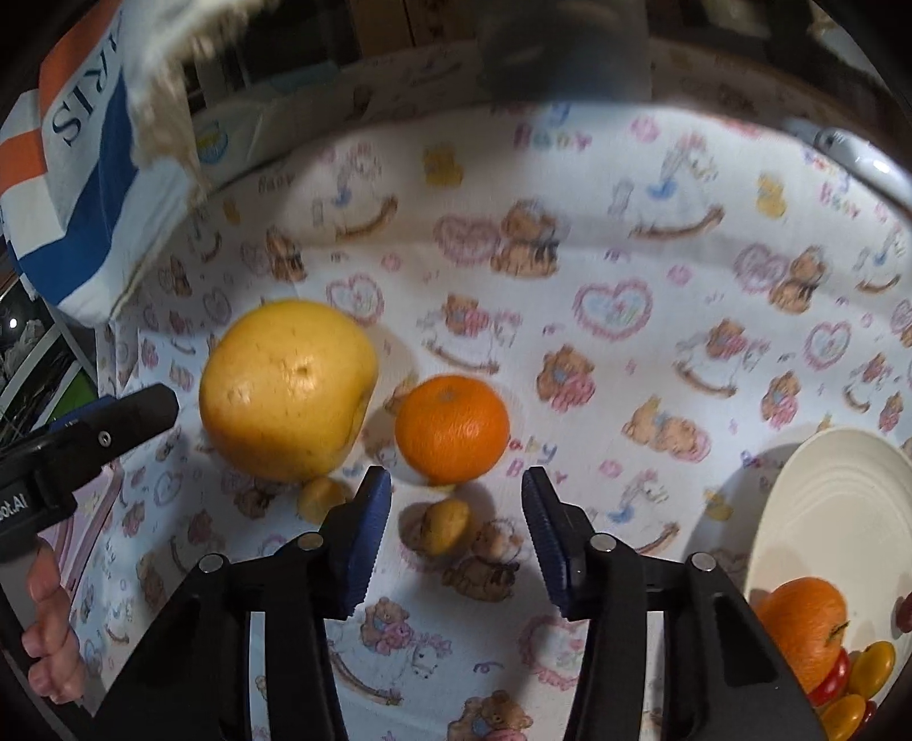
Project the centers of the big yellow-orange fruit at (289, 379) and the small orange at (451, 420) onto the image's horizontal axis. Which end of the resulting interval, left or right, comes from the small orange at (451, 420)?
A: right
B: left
A
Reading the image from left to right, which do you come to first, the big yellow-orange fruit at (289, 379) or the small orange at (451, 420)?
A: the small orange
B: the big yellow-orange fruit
B
